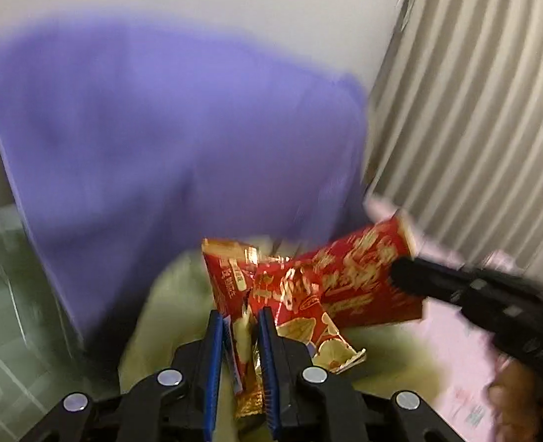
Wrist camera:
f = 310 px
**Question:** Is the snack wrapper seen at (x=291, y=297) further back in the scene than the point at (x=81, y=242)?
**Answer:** No.

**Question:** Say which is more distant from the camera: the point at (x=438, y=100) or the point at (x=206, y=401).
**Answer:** point at (x=438, y=100)

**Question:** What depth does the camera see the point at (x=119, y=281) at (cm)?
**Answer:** 22.8

